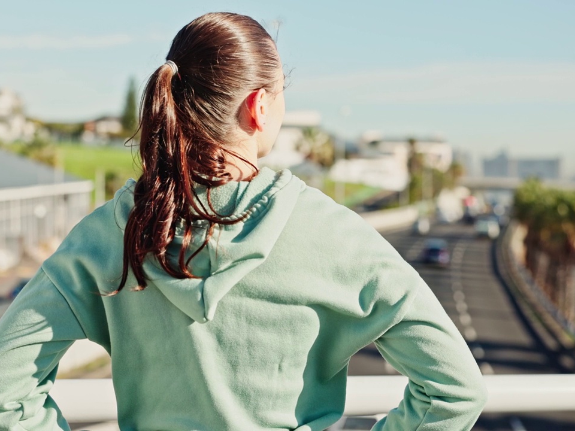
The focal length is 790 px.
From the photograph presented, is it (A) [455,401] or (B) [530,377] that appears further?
(B) [530,377]

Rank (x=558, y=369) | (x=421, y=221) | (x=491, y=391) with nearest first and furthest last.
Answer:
1. (x=491, y=391)
2. (x=558, y=369)
3. (x=421, y=221)

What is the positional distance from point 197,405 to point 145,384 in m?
0.09

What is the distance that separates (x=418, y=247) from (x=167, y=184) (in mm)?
46668

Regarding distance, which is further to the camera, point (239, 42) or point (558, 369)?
point (558, 369)

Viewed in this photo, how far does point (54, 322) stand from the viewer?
1155mm

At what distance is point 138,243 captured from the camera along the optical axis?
3.67 feet

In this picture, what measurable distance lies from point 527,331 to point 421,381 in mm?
28882

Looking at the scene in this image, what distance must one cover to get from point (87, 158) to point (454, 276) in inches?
1701

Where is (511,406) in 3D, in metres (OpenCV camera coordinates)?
(0.50, 0.43, 1.79)

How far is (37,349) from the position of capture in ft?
3.79

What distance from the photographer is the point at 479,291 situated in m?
35.0

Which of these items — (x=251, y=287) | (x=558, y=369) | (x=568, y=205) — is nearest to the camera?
(x=251, y=287)

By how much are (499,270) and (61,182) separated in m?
23.1

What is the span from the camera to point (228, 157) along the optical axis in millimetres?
1175

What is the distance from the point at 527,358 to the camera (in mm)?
24024

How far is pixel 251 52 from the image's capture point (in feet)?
3.83

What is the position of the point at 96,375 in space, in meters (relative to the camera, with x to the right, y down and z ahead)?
(-3.83, 3.21, 15.69)

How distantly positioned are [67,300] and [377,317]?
18.1 inches

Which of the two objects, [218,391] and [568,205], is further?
[568,205]

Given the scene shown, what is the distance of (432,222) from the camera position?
234ft

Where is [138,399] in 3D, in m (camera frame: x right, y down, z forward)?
(-0.24, 0.29, 1.25)

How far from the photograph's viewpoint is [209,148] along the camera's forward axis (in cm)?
116
